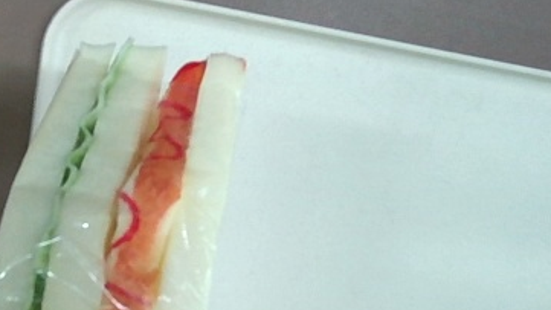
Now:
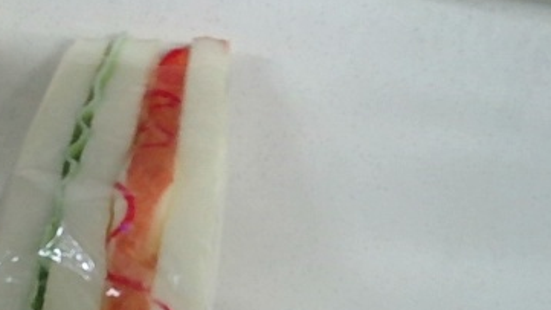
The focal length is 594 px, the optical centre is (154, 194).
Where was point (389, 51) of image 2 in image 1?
[325, 84]
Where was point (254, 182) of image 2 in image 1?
[241, 166]
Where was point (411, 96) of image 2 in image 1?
[338, 113]
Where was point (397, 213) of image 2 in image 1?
[331, 186]
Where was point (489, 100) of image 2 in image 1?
[386, 115]
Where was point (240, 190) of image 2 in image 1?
[232, 170]
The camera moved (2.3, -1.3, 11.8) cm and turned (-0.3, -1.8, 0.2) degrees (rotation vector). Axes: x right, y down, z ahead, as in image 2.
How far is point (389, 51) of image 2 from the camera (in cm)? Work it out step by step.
Same point in image 1: (325, 84)
Lens distortion: small
Without the rotation = (325, 84) rotated by (0.3, 1.8, -0.2) degrees = (345, 79)
Parallax in x = 345 - 389 = -44 px
Pixels from centre = 345 - 154 = 191 px
Depth = (focal length · move right - pixels from centre · move ahead) / parallax = (594 · 2.3 - 191 · 11.8) / (-44) = (1366.2 - 2253.8) / (-44) = -887.6 / (-44) = 20.2 cm
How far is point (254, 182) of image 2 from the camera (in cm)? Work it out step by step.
Same point in image 1: (241, 166)
Lens distortion: small
Without the rotation = (241, 166) rotated by (0.3, 1.8, -0.2) degrees = (260, 162)
Parallax in y = 162 - 182 = -20 px
Pixels from centre = 162 - 194 = -32 px
Depth = (focal length · move down - pixels from centre · move ahead) / parallax = (594 · (-1.3) - (-32) · 11.8) / (-20) = (-772.2 - (-377.6)) / (-20) = -394.6 / (-20) = 19.7 cm
